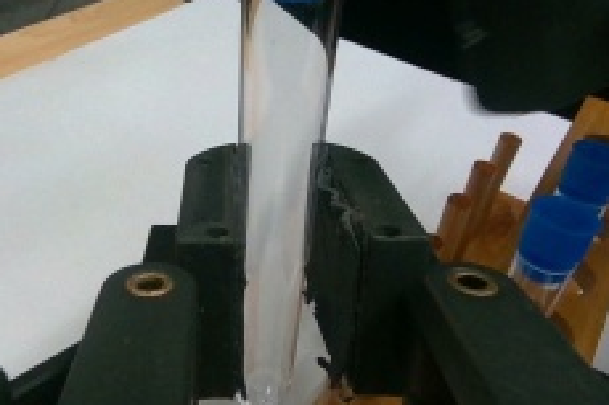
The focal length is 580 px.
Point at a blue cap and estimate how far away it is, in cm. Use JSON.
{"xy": [562, 221], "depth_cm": 14.3}
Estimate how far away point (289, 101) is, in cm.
7.3
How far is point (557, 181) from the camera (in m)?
0.221
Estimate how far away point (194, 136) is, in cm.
38.2
